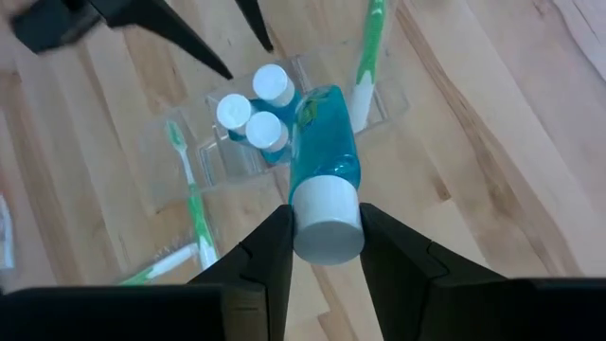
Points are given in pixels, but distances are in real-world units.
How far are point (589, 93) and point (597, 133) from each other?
3.2cm

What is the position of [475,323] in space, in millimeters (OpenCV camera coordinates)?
(27, 24, 47)

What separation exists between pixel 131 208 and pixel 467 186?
1.015 ft

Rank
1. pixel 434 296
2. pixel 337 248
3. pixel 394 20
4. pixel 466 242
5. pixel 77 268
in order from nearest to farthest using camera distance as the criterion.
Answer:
pixel 434 296 → pixel 337 248 → pixel 466 242 → pixel 394 20 → pixel 77 268

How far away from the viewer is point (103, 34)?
1.084ft

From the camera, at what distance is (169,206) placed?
0.296 m

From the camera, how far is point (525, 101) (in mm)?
246

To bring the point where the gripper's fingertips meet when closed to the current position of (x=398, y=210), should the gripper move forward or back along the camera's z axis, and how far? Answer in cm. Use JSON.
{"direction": "forward", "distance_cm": 14.8}

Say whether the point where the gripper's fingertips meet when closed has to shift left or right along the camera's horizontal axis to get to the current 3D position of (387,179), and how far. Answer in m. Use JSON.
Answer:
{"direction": "right", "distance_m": 0.062}

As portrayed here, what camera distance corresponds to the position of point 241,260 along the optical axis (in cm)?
6.7

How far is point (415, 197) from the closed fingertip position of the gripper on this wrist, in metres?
0.169

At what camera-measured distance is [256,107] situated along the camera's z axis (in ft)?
0.657

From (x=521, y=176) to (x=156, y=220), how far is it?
1.057 ft

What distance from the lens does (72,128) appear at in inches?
12.84

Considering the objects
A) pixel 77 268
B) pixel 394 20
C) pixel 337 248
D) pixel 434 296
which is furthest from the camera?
pixel 77 268

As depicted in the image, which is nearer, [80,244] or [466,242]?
[466,242]

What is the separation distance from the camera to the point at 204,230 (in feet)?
0.913

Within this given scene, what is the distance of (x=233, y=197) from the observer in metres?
0.285

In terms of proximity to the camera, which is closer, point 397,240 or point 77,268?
point 397,240

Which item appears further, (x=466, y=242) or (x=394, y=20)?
(x=394, y=20)

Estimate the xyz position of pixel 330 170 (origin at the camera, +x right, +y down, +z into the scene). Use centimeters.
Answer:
(1.0, 0.1, 10.4)

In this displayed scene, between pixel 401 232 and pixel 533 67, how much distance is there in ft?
0.828

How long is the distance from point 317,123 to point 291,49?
0.186 m

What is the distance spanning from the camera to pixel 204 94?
301mm

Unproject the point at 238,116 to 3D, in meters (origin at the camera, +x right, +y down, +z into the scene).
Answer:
(-0.039, -0.031, 0.189)

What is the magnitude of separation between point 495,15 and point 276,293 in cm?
29.8

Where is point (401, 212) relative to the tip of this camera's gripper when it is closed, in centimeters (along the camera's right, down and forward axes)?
(7.3, 1.9, 14.7)
